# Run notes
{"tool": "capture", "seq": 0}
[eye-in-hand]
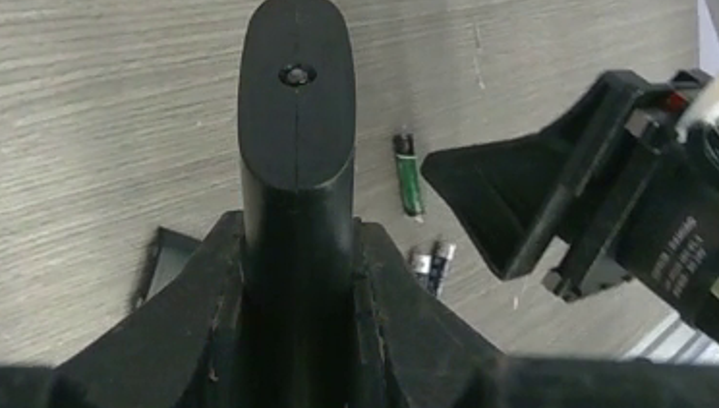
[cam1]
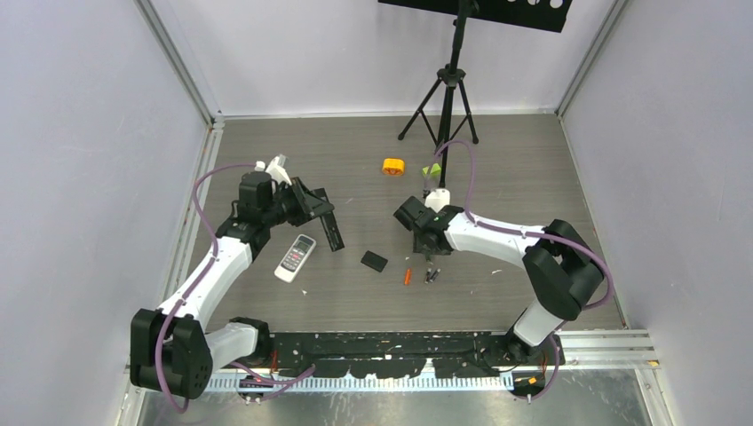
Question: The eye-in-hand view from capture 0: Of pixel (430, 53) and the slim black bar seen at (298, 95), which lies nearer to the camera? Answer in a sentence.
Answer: The slim black bar seen at (298, 95) is nearer the lens.

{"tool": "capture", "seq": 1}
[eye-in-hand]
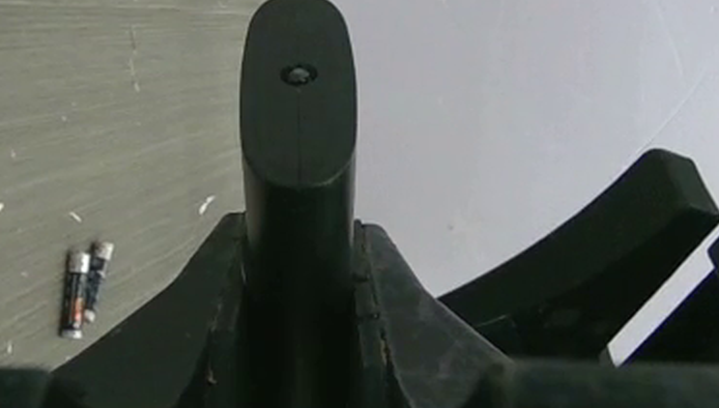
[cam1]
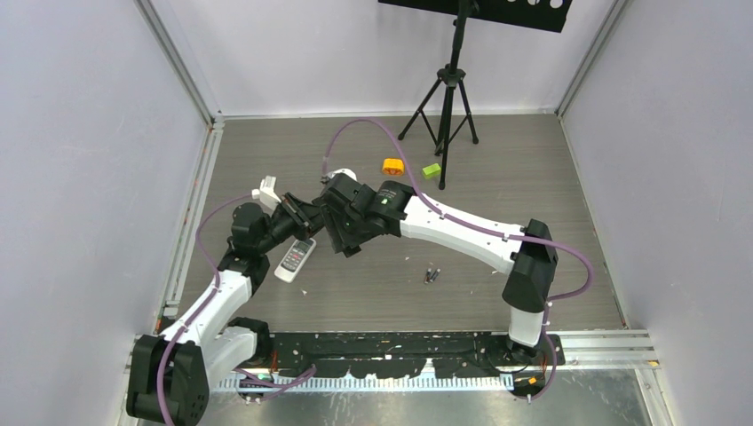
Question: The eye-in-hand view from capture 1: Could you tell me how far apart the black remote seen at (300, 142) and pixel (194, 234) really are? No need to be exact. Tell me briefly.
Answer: 48 cm

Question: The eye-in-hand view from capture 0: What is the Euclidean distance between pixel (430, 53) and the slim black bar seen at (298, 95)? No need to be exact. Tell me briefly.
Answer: Estimated: 36 cm.

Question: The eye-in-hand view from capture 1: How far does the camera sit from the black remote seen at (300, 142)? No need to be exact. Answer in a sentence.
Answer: The camera is 10 cm from the black remote seen at (300, 142).

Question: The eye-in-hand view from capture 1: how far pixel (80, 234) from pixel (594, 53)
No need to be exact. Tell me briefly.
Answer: About 56 cm apart.

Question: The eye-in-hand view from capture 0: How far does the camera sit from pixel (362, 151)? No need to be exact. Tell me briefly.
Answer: 41 cm.

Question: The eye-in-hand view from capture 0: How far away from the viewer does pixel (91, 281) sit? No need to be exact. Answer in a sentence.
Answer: The camera is 30 cm from pixel (91, 281).

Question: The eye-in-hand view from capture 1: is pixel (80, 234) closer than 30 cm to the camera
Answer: no

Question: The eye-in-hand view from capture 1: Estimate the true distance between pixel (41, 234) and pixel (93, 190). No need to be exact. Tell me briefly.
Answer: Estimated: 5 cm.

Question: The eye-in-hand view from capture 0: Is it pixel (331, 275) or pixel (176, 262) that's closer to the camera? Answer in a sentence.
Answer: Pixel (331, 275) sits closer.

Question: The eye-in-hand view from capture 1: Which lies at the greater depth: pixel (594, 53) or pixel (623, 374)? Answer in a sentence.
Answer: Pixel (594, 53) is further.

